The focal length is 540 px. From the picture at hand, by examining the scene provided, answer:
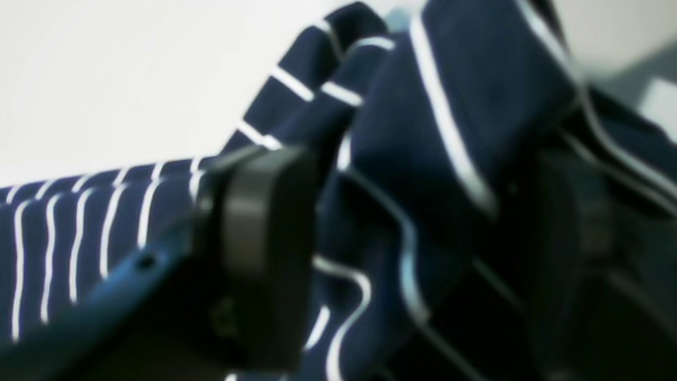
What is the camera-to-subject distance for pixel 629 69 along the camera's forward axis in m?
0.180

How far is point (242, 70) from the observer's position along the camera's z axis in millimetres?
282

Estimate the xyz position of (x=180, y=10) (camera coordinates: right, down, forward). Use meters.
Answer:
(-0.087, -0.101, 0.324)

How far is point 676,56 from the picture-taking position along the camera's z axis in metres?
0.173

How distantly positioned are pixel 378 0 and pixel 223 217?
0.622 ft

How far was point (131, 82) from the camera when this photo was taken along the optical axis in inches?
12.86

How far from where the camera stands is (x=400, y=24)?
0.239m

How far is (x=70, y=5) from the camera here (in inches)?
15.26

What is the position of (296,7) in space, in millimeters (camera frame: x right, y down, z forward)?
(-19, -89, 275)

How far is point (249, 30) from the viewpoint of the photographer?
0.288 metres

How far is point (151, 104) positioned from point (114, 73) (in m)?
0.044

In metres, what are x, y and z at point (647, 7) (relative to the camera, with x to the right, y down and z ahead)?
(0.110, -0.066, 0.183)

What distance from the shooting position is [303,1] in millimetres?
274

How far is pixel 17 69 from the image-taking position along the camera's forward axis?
0.399 meters
